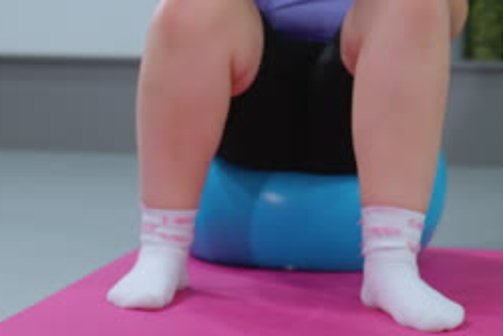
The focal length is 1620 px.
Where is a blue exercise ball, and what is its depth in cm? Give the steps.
Location: (288, 218)
Edges: (198, 220), (441, 214)
Size in the image = sqrt((441 - 198)^2 + (220 - 214)^2) = 243 px
Real size: about 43.0 cm
Depth = focal length * real size / size in the image = 1620 * 43.0 / 243 = 286.7 cm
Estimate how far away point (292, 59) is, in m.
2.802
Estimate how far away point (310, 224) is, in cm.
285.0
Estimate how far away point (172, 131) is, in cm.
258.0
